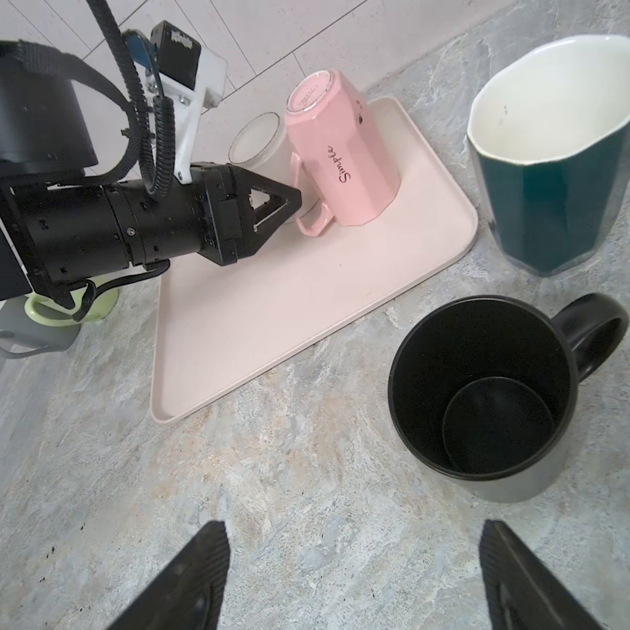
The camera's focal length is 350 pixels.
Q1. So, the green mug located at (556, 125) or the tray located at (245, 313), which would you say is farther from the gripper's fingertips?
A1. the tray

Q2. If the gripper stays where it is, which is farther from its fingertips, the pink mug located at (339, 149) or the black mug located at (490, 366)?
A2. the pink mug

